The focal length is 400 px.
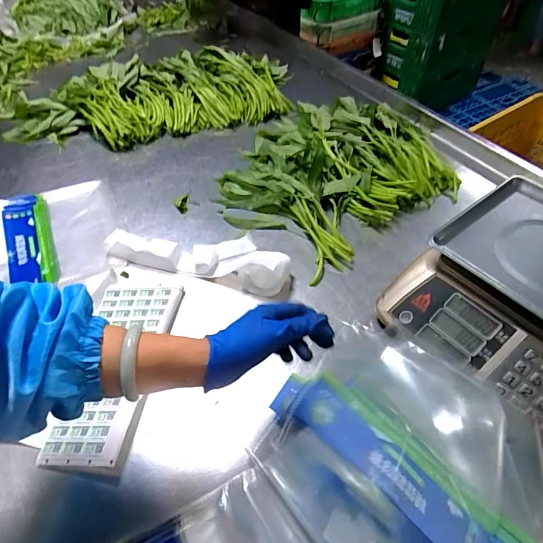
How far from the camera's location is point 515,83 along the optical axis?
217.6 cm

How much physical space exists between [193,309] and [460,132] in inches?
28.45

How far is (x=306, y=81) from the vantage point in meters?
1.24

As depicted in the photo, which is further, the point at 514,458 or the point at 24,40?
the point at 24,40

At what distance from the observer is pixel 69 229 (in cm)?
76.5

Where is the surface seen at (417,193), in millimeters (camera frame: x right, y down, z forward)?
(286, -153, 776)

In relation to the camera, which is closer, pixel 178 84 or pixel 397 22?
pixel 178 84

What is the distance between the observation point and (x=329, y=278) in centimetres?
67.9

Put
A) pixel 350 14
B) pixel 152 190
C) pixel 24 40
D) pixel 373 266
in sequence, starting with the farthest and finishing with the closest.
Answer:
pixel 350 14 > pixel 24 40 > pixel 152 190 > pixel 373 266

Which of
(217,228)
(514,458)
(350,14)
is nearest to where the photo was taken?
(514,458)

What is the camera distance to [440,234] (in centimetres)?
57.8

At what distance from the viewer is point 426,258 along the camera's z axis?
0.59m

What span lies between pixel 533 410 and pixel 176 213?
0.66 meters

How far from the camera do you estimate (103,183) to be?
853 mm

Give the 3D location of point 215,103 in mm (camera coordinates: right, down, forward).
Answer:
(-146, -433, 1021)

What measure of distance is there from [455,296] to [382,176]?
0.33m

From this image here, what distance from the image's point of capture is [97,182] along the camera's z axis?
853 millimetres

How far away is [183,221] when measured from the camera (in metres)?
0.79

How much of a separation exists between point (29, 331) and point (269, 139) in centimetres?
73.8

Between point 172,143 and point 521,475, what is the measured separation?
3.027 feet

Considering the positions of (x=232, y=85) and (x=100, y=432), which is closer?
(x=100, y=432)

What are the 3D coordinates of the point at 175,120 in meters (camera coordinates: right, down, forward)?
(-0.235, -0.370, 0.972)

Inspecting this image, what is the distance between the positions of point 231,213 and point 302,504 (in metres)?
0.52
